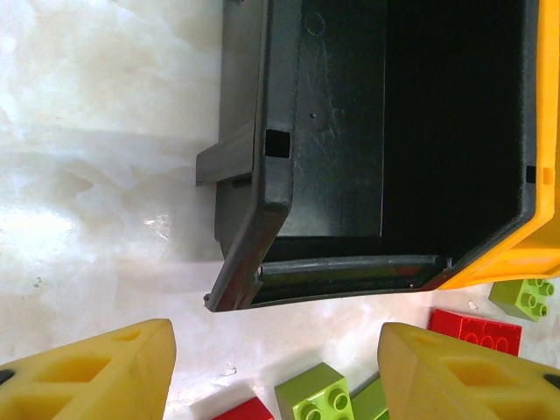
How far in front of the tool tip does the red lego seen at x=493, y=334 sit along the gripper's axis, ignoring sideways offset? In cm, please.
9.5 cm along the approach axis.
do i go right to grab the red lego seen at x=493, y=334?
Yes.
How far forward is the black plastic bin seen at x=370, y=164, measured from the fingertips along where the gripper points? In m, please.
Looks like 0.121 m.
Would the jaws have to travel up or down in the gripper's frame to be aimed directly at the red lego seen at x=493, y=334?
It's down.
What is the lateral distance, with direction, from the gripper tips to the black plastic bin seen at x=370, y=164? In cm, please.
Just about 5.4 cm right.
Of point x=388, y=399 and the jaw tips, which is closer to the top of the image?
The jaw tips are closer to the top edge than point x=388, y=399.
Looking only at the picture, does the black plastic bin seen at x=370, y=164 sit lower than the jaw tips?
No.
